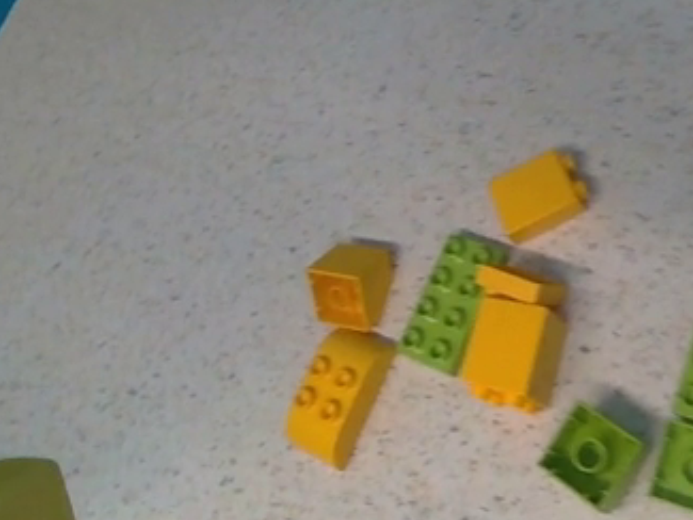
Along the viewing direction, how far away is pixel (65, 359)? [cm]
53.7 centimeters
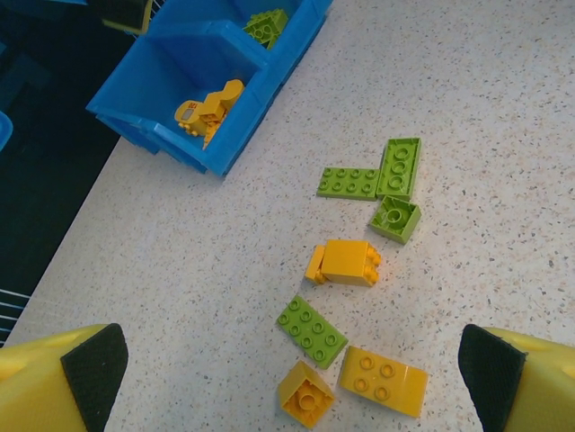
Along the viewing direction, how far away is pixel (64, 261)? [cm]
56.7 centimeters
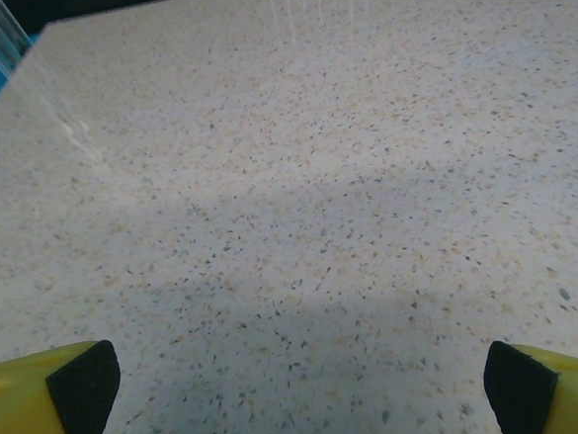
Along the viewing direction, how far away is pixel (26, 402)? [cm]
6.5 centimeters
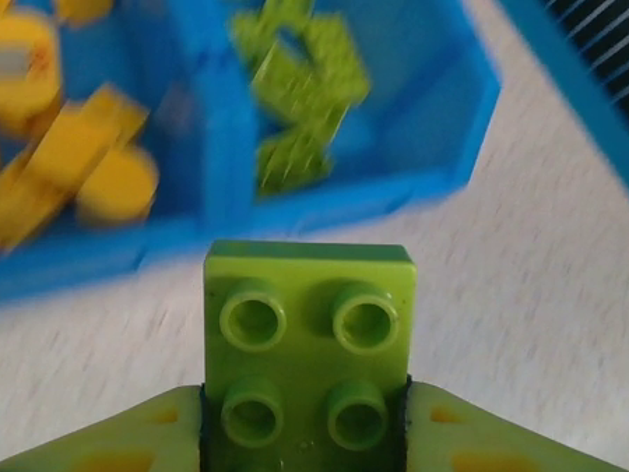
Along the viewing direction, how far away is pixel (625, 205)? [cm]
45.6 centimeters
